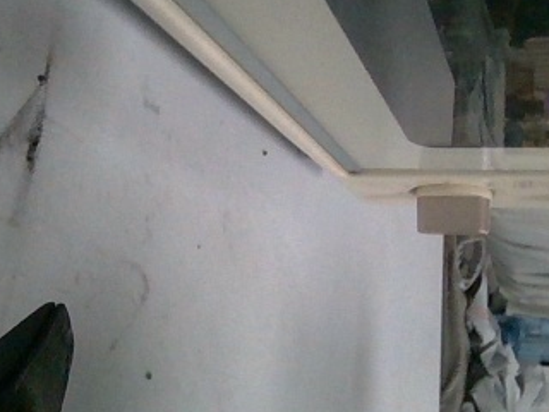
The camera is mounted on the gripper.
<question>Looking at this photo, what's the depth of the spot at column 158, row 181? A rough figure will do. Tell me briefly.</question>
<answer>The spot at column 158, row 181 is at a depth of 22 cm.</answer>
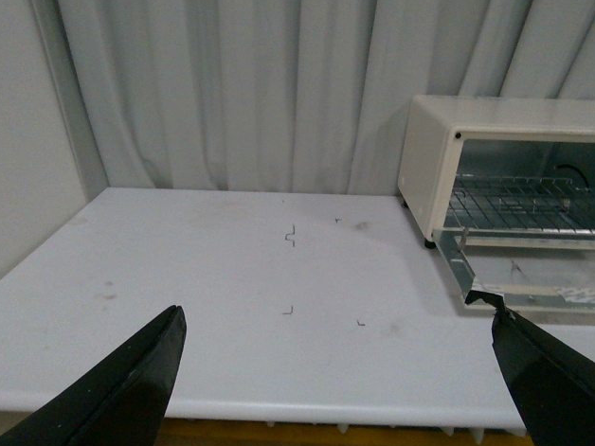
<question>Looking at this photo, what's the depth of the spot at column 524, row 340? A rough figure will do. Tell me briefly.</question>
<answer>The spot at column 524, row 340 is at a depth of 9 cm.</answer>
